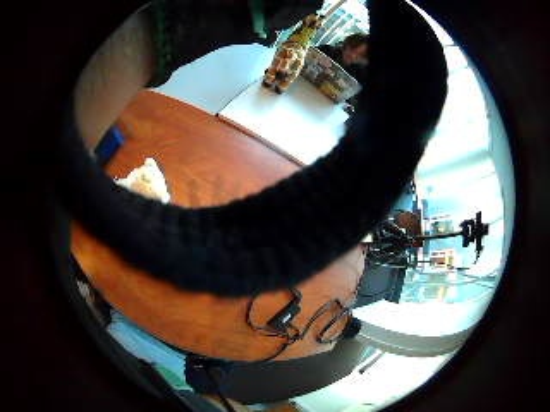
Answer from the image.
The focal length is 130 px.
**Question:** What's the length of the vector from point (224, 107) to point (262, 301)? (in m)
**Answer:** 0.511 meters

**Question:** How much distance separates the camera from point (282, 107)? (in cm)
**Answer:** 37.6 centimeters

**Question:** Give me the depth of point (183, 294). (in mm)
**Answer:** 166 millimeters

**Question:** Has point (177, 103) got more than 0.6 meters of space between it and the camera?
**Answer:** no

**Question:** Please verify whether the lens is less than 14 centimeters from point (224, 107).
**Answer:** no

